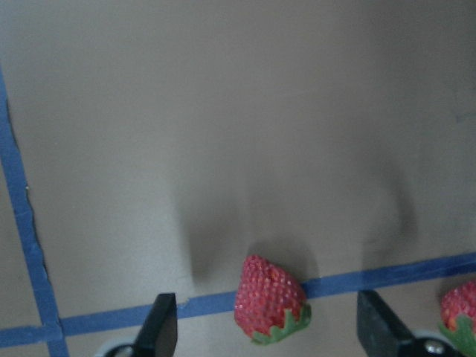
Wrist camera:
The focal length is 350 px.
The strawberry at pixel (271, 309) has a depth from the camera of 141 millimetres.
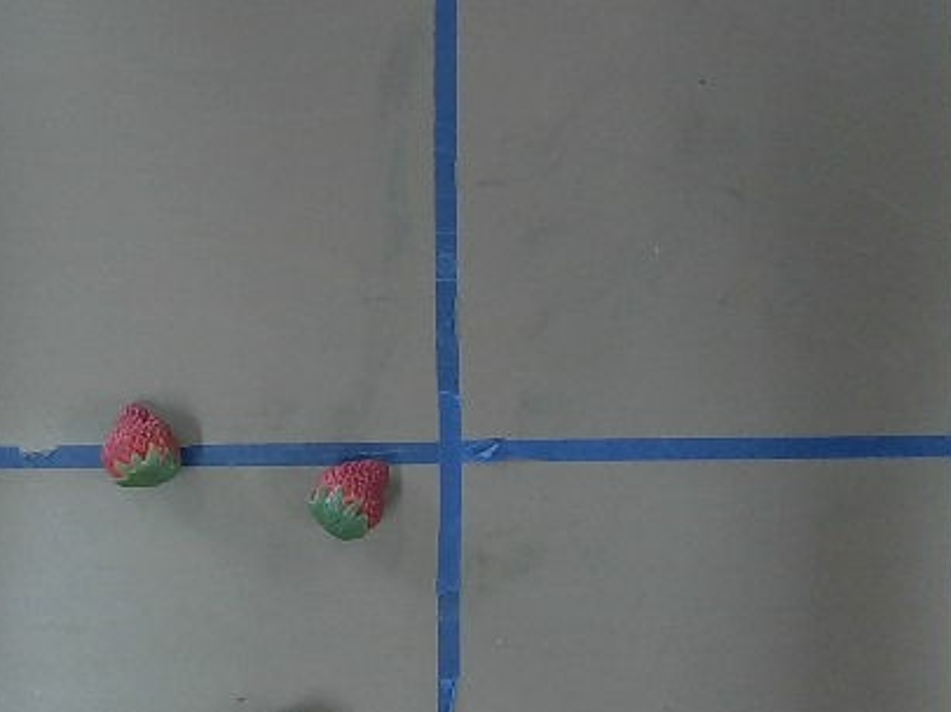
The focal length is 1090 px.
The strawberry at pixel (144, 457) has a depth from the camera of 449 millimetres.
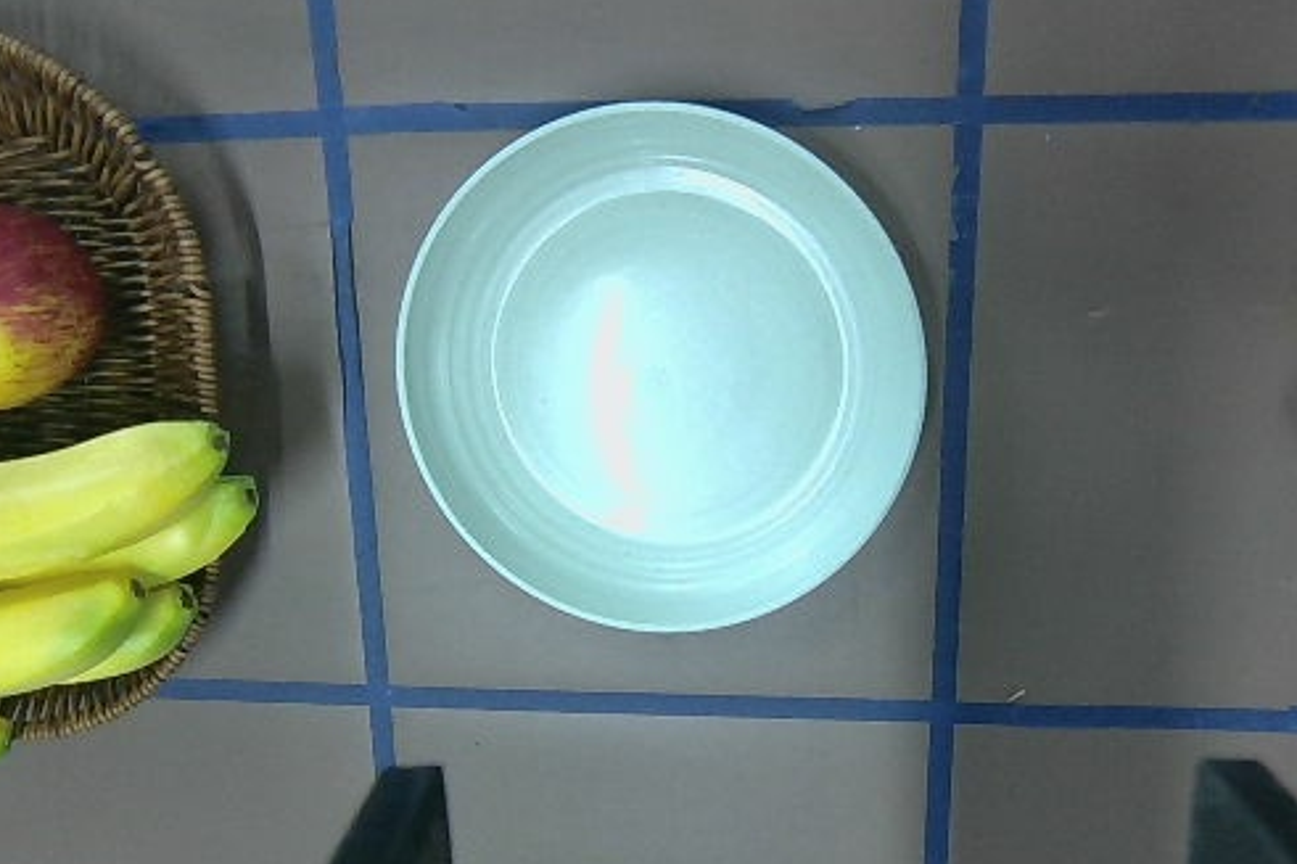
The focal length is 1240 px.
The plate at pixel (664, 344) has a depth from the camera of 474 millimetres.
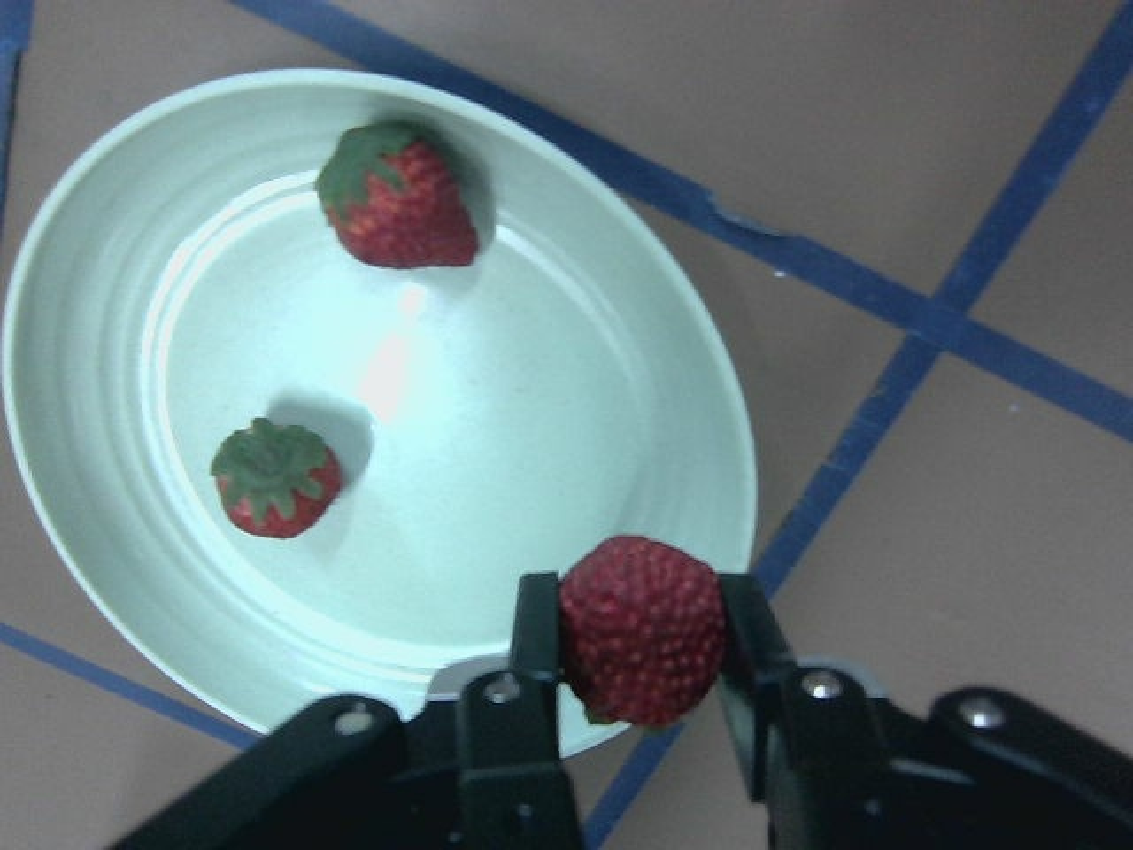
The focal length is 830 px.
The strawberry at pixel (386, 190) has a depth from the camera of 179 millimetres.
